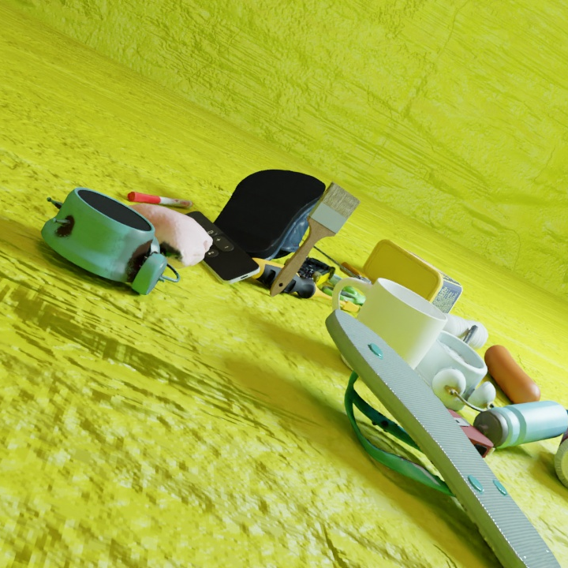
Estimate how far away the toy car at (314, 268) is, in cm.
94.2
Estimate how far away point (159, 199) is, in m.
0.929
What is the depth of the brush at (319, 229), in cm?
79.7
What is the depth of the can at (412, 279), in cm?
119.9
